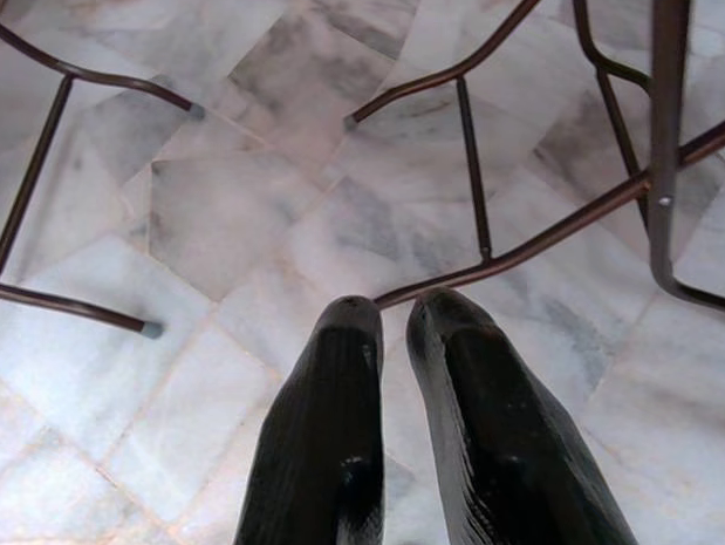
1. depth check: the metal legs @ column 476, row 170 beyond the surface at column 115, row 32? Return a boolean.
false
2. How far is the surface at column 79, row 347 from me, looking through this camera in cm?
Maybe 76.7cm.
3. distance from camera to the tiled floor @ column 218, row 205 in cm?
The depth is 87.5cm.
4. From the camera, how far is the surface at column 173, row 155 in cm?
Roughly 92.4cm.
5. Compute the norm of the vector from the tiled floor @ column 218, row 205 to the metal legs @ column 476, row 170. Report lengths in cm.
Close to 46.3cm.
6. I need to know: is the surface at column 496, row 270 over 150cm from the camera? Return a boolean.
false
